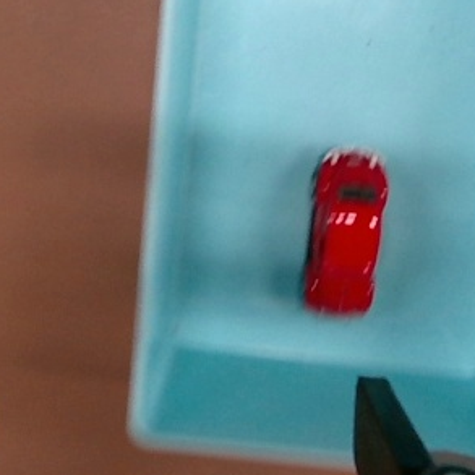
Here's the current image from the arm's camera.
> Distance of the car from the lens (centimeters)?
36.6 centimeters
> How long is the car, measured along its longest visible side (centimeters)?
10.3 centimeters
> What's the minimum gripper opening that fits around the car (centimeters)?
4.2 centimeters
